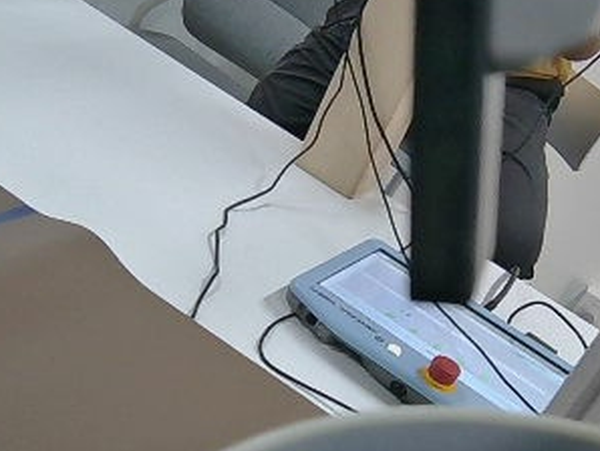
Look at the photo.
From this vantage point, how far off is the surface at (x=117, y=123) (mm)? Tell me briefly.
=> Relative to the camera, the surface at (x=117, y=123) sits at a depth of 1124 mm.
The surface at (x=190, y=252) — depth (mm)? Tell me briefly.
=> The z-distance from the camera to the surface at (x=190, y=252) is 930 mm.
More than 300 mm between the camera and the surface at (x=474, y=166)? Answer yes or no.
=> No
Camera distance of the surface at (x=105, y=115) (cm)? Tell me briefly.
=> From the lens, the surface at (x=105, y=115) is about 112.4 cm away.
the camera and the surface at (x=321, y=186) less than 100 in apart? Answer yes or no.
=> Yes
